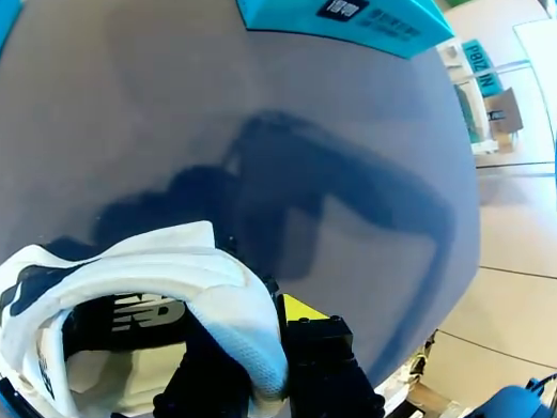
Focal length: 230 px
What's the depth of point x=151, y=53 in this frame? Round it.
Depth: 17 centimeters.
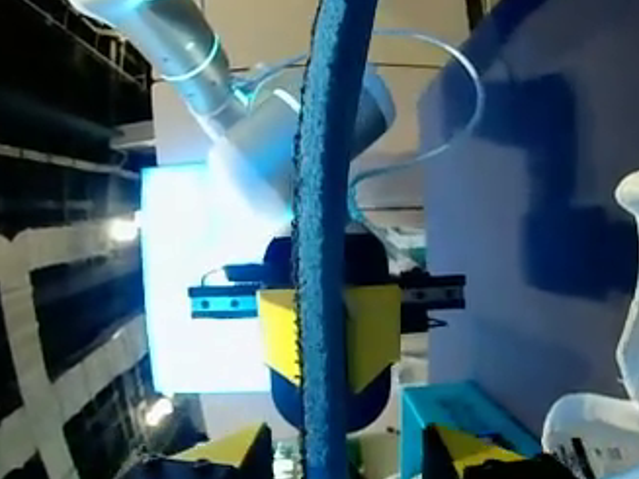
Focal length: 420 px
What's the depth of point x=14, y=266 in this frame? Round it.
Depth: 484 centimeters.
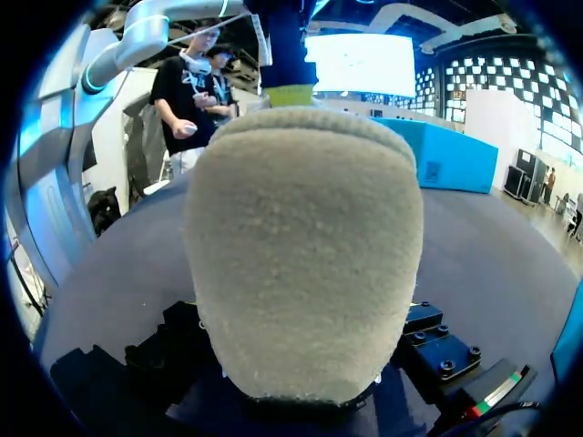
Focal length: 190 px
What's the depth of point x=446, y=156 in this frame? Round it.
Depth: 31 centimeters.
